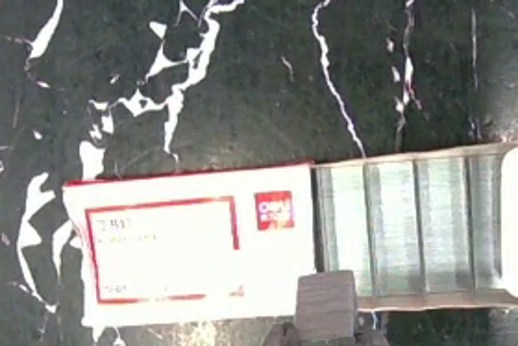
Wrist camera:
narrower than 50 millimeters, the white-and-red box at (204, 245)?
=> Yep
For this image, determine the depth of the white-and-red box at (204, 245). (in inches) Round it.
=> It's about 8 inches away.
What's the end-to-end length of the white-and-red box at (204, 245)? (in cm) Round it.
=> About 6 centimeters, I think.
